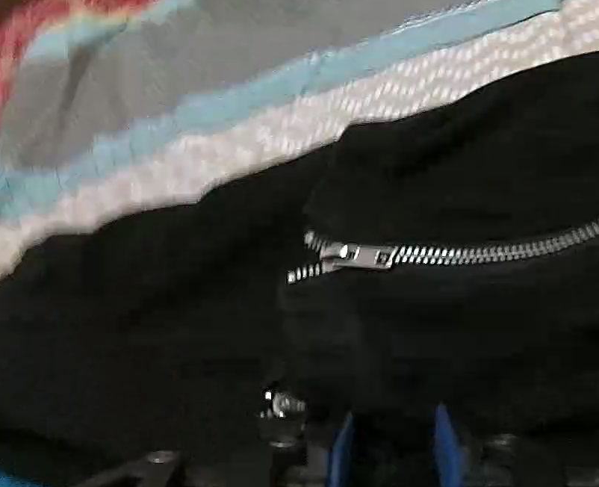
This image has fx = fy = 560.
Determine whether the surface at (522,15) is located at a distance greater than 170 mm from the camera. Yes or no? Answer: Yes.
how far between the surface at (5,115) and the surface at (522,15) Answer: Taking depth into account, the surface at (5,115) and the surface at (522,15) are 769 mm apart.
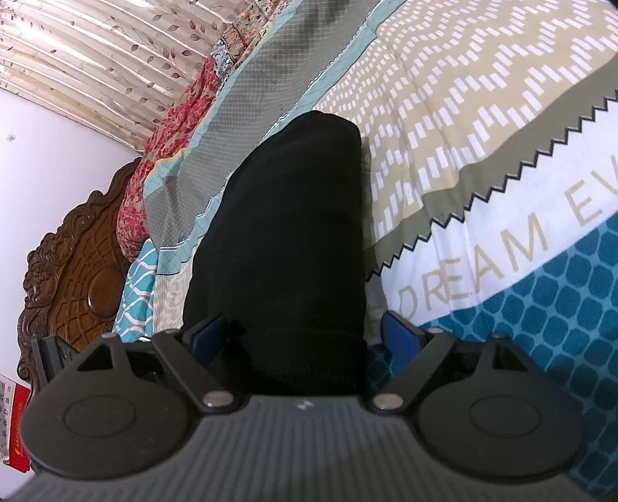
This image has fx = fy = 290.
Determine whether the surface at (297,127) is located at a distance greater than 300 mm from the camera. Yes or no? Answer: No.
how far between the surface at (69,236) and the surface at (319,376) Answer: Taking depth into account, the surface at (69,236) and the surface at (319,376) are 1342 mm apart.
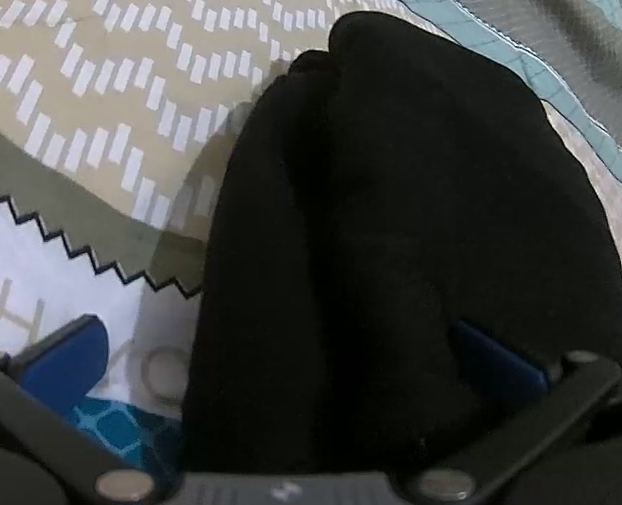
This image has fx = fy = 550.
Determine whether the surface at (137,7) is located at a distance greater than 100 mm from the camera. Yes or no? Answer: Yes.
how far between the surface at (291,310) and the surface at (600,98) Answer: Taking depth into account, the surface at (291,310) and the surface at (600,98) are 706 mm apart.
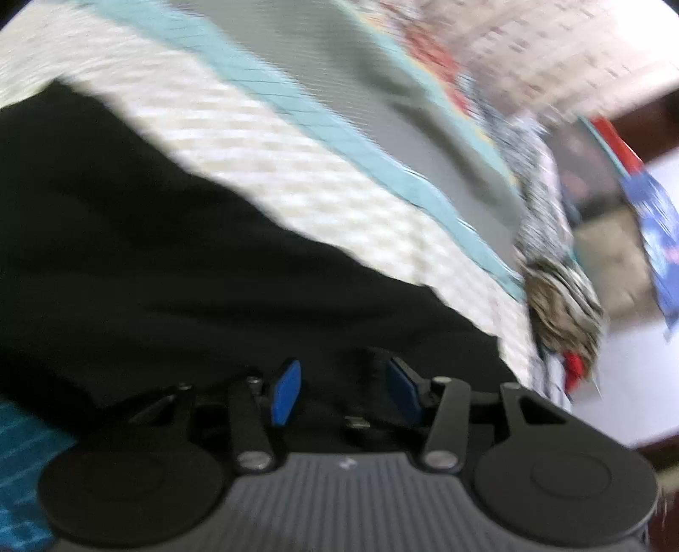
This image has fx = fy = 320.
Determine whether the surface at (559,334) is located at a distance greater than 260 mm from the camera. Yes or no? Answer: Yes.
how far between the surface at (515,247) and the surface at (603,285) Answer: Taking depth into account, the surface at (515,247) and the surface at (603,285) are 366 mm apart.
